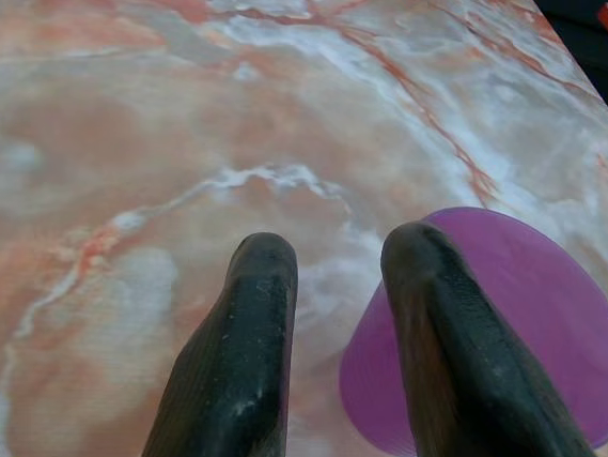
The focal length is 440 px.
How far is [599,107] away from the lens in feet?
1.353

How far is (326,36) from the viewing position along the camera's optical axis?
35.2cm

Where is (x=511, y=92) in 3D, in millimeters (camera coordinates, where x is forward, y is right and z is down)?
(380, 183, -120)

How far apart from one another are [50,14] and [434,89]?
0.278 meters

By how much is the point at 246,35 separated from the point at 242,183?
14.8 centimetres

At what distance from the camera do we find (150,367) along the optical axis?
0.169 metres

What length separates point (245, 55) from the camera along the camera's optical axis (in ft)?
1.014

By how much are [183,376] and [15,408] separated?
12.9 centimetres

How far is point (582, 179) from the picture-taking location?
328 millimetres

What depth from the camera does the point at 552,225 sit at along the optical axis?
0.285 metres

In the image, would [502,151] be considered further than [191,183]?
Yes

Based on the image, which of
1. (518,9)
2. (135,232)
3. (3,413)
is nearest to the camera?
(3,413)

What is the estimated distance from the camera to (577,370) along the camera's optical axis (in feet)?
0.369

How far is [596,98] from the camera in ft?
1.383

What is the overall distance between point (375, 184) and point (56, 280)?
0.572ft

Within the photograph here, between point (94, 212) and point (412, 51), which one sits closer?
point (94, 212)

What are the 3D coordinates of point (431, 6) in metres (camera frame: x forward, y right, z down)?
(0.444, 0.131, -0.228)

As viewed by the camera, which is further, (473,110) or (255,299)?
(473,110)

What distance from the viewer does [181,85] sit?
0.272 metres

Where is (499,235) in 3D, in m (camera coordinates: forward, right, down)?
(0.129, 0.058, 0.002)

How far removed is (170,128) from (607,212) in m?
0.307

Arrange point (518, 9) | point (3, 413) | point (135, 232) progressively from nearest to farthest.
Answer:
point (3, 413) < point (135, 232) < point (518, 9)

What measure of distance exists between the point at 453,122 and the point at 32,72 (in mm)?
278
